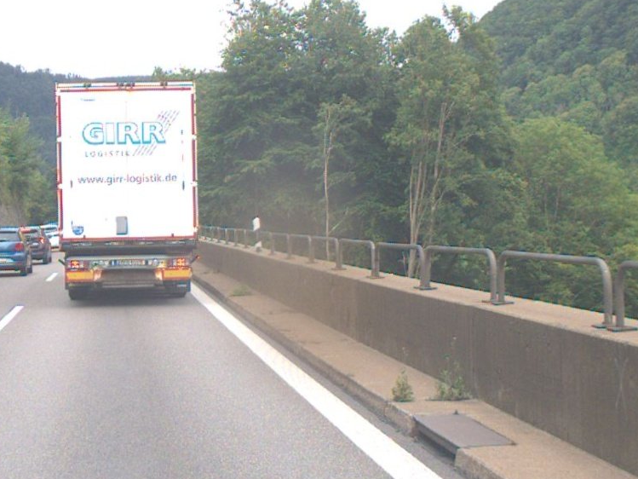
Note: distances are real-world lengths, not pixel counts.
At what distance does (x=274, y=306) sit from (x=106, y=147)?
14.6 feet

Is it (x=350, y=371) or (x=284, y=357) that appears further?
(x=284, y=357)

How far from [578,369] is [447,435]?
1.05m

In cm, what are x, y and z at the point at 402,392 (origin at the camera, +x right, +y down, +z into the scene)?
(65, 115, 1105)

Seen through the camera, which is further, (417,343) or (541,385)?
(417,343)

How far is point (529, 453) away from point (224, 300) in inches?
707

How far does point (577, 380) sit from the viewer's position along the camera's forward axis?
28.7 feet

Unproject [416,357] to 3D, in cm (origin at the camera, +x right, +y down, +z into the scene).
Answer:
(92, 107, 1330)

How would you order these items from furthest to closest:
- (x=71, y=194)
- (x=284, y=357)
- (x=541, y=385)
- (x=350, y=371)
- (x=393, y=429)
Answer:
(x=71, y=194) > (x=284, y=357) > (x=350, y=371) > (x=393, y=429) > (x=541, y=385)

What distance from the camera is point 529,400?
987cm

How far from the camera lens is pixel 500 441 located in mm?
9005

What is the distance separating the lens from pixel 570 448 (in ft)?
28.5

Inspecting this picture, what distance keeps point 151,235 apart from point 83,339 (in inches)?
256

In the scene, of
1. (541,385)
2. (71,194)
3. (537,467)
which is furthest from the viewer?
(71,194)

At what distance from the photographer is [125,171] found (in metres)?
24.1

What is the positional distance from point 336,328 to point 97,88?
8.48m

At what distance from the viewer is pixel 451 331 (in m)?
12.0

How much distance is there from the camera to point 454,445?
9.29 metres

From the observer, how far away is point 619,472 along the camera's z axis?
25.9 feet

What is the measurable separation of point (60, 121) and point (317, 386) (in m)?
12.3

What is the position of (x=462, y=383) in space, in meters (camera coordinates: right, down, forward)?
(1.12, 1.08, 11.12)

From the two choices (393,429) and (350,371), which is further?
(350,371)

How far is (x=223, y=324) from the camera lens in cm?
2055
